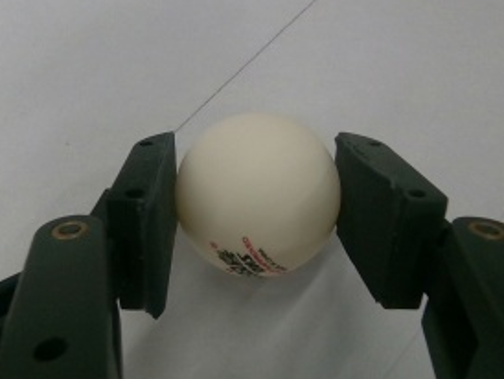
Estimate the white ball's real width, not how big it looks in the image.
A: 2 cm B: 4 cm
B

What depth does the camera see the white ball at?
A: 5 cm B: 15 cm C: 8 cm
C

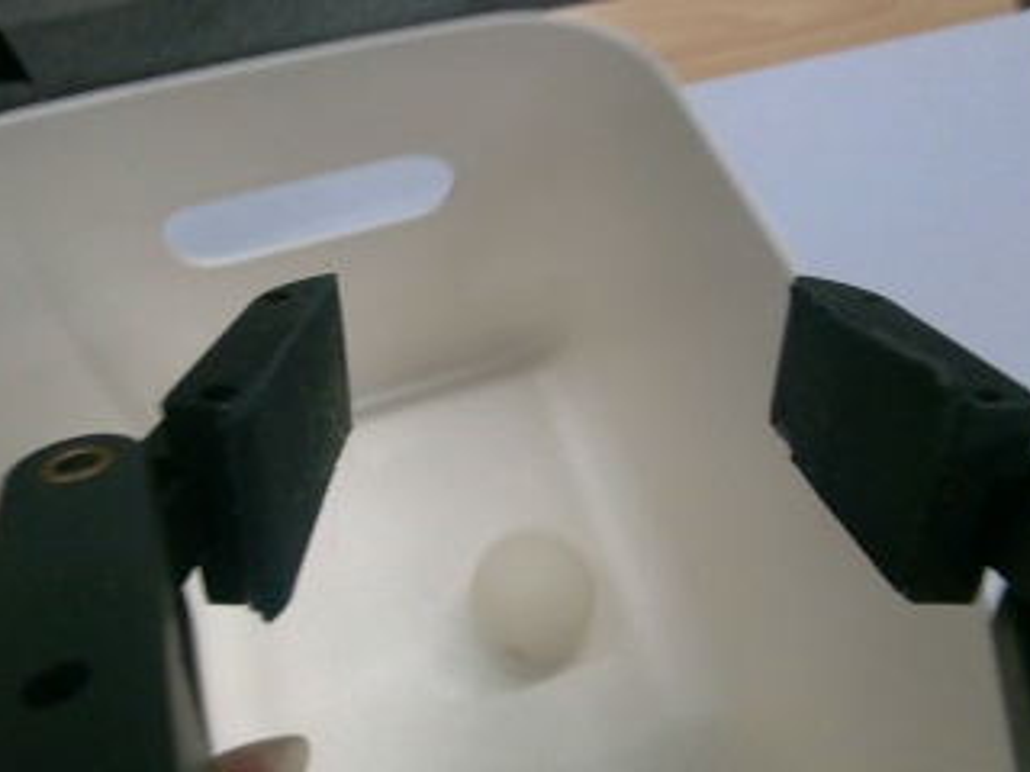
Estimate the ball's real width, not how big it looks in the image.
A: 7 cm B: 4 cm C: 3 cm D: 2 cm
B

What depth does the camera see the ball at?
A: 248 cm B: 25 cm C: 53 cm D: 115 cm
B

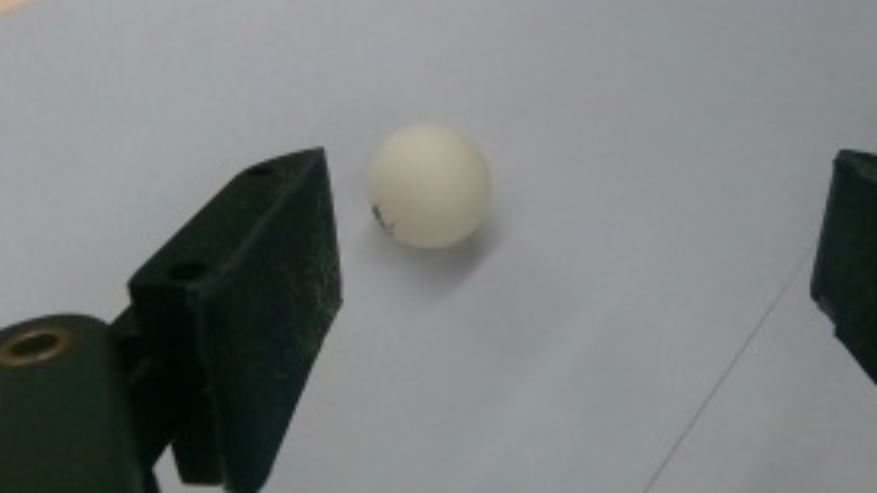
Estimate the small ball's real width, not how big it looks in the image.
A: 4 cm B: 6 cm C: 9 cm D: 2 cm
A

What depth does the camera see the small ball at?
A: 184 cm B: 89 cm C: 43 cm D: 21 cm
D

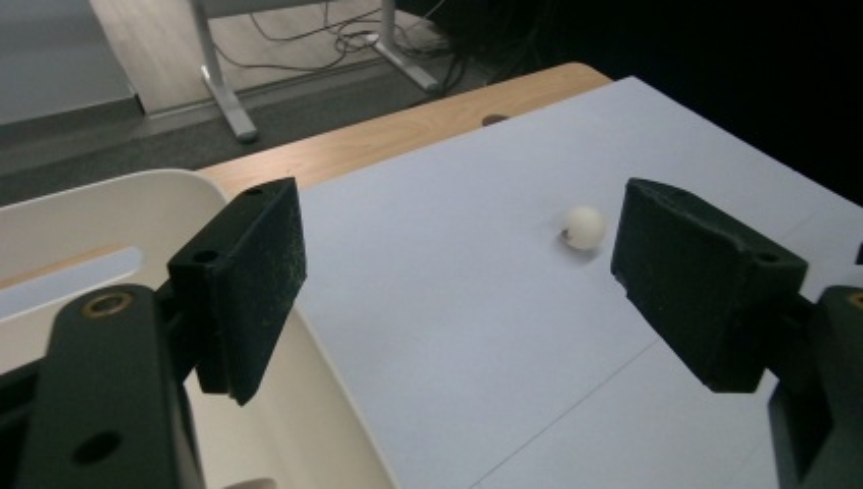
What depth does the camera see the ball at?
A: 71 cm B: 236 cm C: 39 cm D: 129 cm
C

